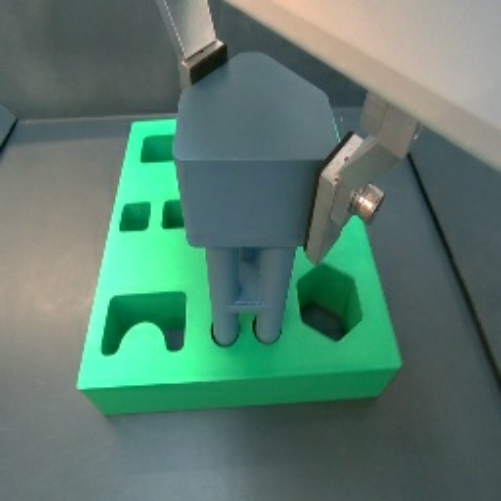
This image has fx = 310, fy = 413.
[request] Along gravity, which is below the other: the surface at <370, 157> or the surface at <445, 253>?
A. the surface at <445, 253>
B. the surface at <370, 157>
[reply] A.
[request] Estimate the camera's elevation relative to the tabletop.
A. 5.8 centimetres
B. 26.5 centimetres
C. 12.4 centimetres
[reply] B.
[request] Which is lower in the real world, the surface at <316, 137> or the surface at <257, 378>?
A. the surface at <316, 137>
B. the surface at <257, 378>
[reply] B.
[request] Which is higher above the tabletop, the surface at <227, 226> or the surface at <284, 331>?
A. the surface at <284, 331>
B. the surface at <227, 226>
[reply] B.
